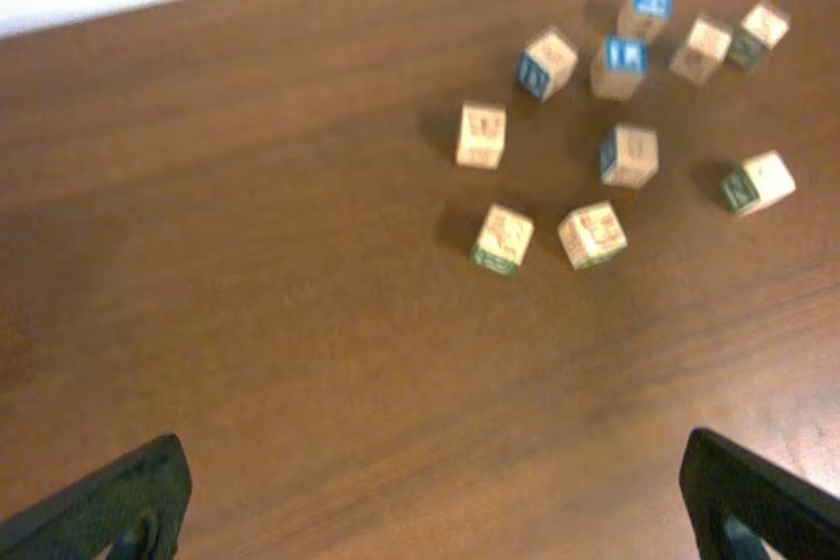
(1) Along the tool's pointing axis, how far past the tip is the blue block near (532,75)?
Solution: 0.345 metres in the pointing direction.
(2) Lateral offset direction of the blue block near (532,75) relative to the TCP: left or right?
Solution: It's right for the blue block near (532,75).
